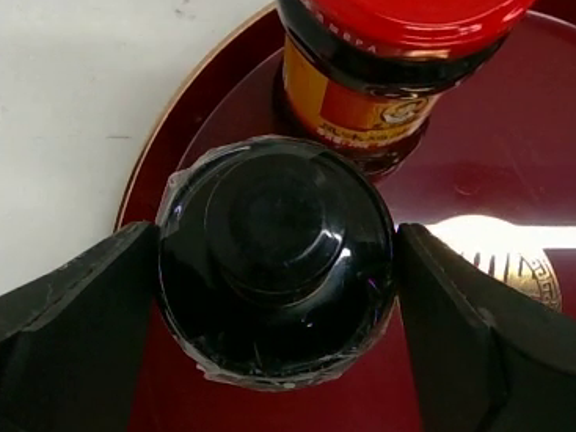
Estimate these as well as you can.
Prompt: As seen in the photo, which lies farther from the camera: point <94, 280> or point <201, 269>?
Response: point <201, 269>

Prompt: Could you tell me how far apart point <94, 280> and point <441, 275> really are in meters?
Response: around 0.060 m

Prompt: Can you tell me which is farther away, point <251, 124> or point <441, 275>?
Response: point <251, 124>

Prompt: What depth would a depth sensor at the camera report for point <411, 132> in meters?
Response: around 0.223 m

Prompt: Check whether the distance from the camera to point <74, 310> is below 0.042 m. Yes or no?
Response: no

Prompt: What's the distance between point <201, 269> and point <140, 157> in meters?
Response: around 0.112 m

